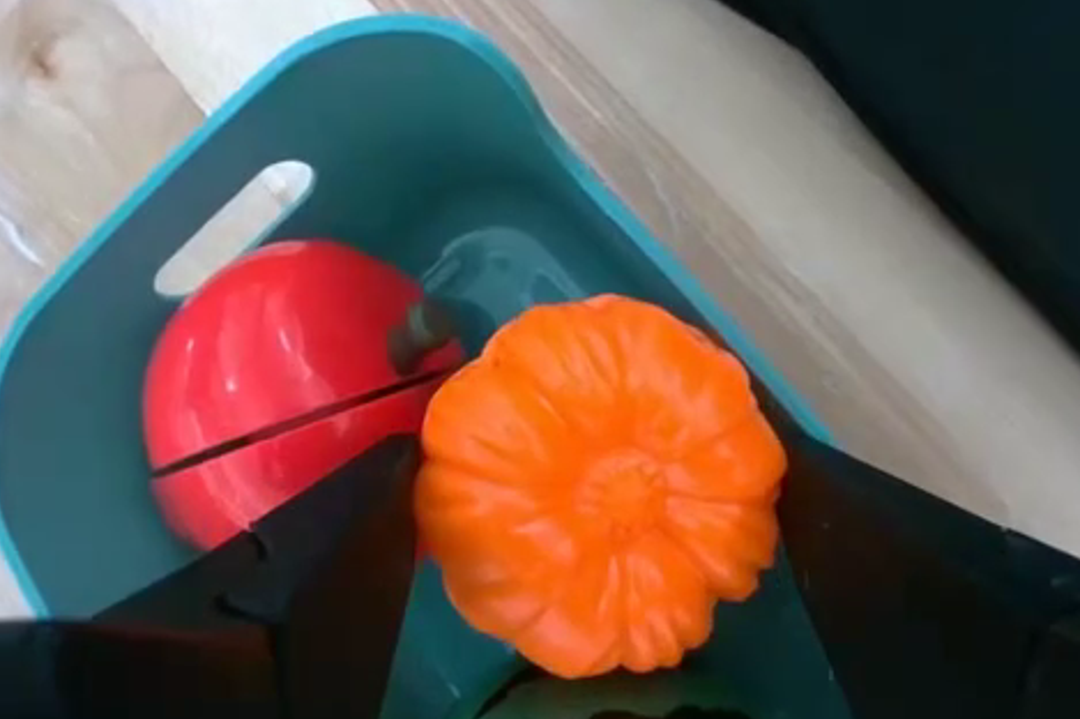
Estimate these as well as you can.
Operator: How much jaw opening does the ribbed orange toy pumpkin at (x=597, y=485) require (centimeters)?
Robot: 5.0 cm
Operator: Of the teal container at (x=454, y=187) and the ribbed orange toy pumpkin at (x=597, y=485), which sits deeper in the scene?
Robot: the teal container
